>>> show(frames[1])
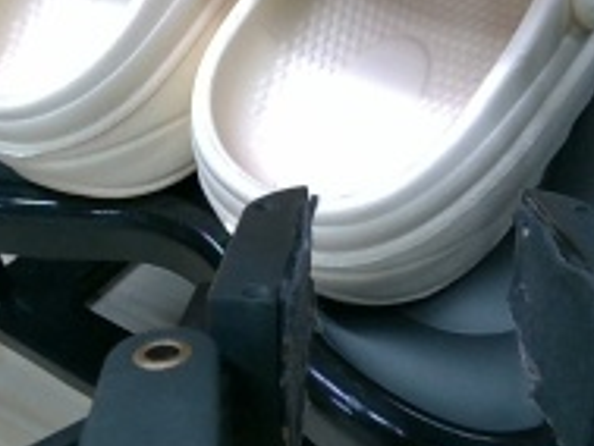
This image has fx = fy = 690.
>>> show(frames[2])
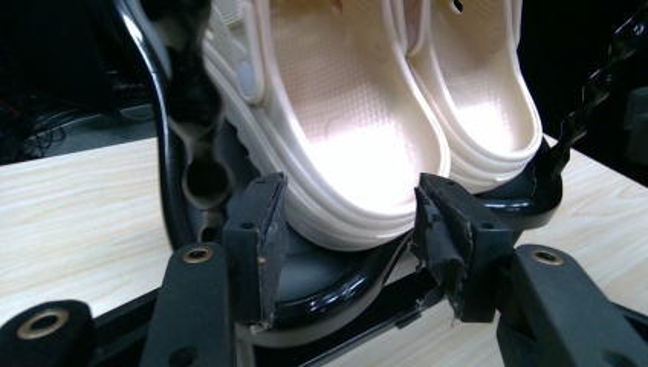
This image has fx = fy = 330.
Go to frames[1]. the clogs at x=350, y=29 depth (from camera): 19.0 centimetres
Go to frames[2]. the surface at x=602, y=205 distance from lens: 39.7 centimetres
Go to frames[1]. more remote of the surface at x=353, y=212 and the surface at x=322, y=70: The surface at x=322, y=70
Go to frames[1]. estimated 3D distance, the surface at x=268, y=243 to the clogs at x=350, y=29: 12.0 centimetres
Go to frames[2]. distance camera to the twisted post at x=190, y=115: 9.0 centimetres
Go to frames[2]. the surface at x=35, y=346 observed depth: 4.9 centimetres
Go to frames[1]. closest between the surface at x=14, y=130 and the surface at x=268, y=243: The surface at x=268, y=243
